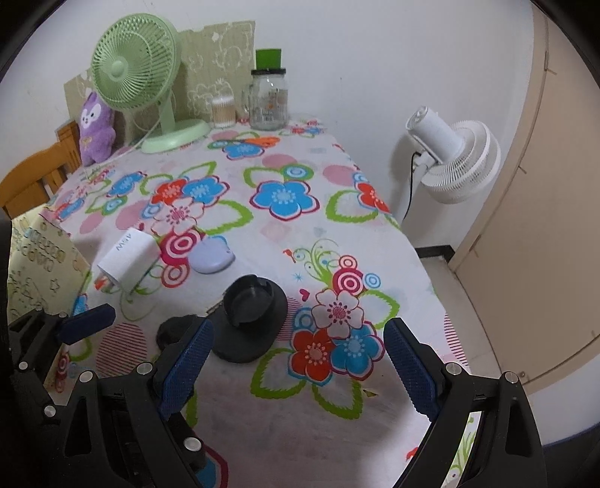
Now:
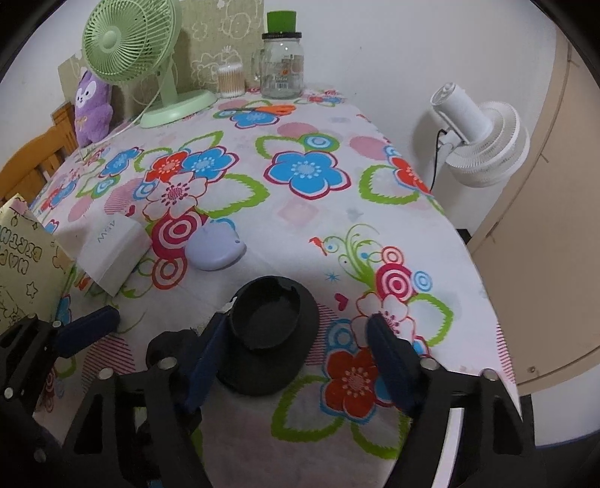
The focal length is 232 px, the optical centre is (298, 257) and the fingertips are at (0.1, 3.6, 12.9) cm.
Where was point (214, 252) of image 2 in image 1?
[210, 260]
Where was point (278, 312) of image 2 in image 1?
[257, 300]
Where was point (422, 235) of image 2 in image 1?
[376, 246]
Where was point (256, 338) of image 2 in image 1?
[241, 317]
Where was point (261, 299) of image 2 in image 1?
[245, 291]
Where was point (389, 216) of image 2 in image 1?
[348, 232]
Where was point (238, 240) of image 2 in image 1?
[228, 251]
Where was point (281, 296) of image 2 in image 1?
[258, 289]
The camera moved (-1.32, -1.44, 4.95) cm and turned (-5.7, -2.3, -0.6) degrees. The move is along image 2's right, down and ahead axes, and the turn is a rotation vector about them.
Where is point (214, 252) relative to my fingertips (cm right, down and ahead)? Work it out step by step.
Same point in image 1: (210, 260)
Lens distortion: small
Without the rotation = (210, 260) rotated by (5.7, 2.3, 0.6) degrees = (220, 236)
Parallax in y = 236 - 252 = -16 px
Pixels from centre = 236 - 257 = -21 px
Depth = (focal length * move down - pixels from centre * move ahead) / parallax = (232 * (-1.44) - (-21) * 4.95) / (-16) = (-334.08 - (-103.95)) / (-16) = -230.13 / (-16) = 14.4 cm
Right of the camera ≈ -5.5 cm
Down from the camera ≈ -0.3 cm
Offset = (right, down, depth) - fingertips = (-5.5, -0.3, 14.4) - (0.1, 3.6, 12.9) = (-5.6, -3.9, 1.5) cm
If I closed now, would that point be between the fingertips? no
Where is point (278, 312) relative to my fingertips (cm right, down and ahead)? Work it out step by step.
Same point in image 1: (257, 300)
Lens distortion: small
Without the rotation = (257, 300) rotated by (5.7, 2.3, 0.6) degrees = (267, 276)
Parallax in y = 276 - 312 = -36 px
Pixels from centre = 276 - 257 = 19 px
Depth = (focal length * move down - pixels from centre * move ahead) / parallax = (232 * (-1.44) - 19 * 4.95) / (-36) = (-334.08 - 94.05) / (-36) = -428.13 / (-36) = 11.9 cm
Right of the camera = (x - centre x) * depth / focal length = (278 - 298) * 11.9 / 232 = -1.0 cm
Down from the camera = (y - centre y) * depth / focal length = (312 - 257) * 11.9 / 232 = 2.8 cm
Offset = (right, down, depth) - fingertips = (-1.0, 2.8, 11.9) - (0.1, 3.6, 12.9) = (-1.1, -0.8, -1.0) cm
If I closed now, would that point be between the fingertips? yes
